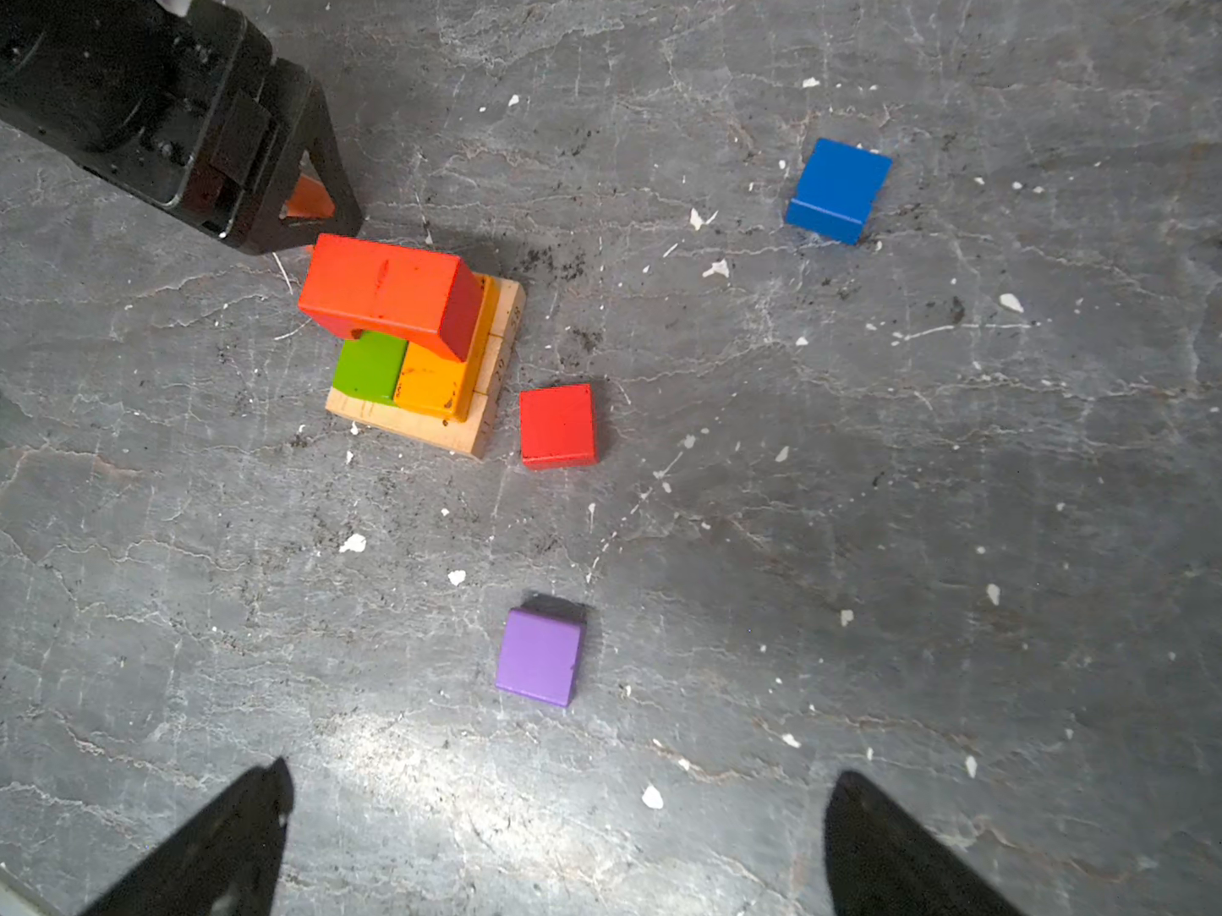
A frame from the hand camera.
For a viewer looking at a mirror reflection of this photo, which item sits on the left-hand side, the red cube at (x=559, y=419) or the blue cube at (x=846, y=172)?
the blue cube
Were the wrist camera rolled upside down about its lens axis, would the red cube at (x=559, y=419) show up to the right or left of the blue cube at (x=846, y=172)?
right
